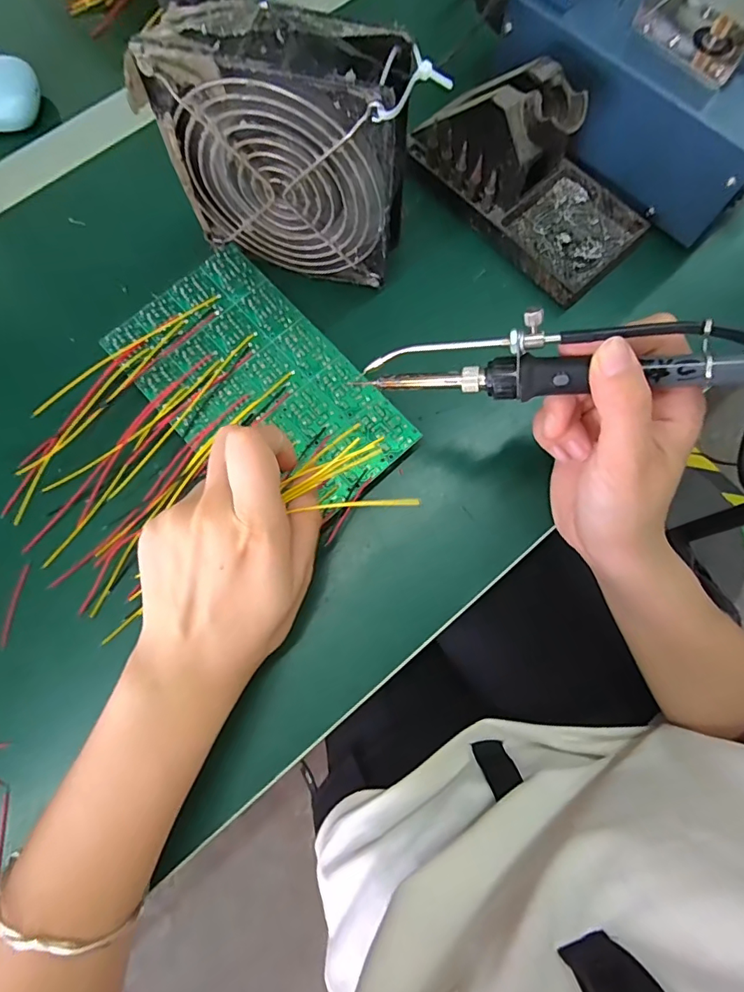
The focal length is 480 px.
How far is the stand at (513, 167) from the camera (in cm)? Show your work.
Edge pixels: (461, 93), (621, 262)
True size ≈ 14.3 cm
Apparent size = √((621 - 461)² + (262 - 93)²) = 233 px
Distance = focal length · true size / apparent size = 480 · 14.3 / 233 = 29.5 cm
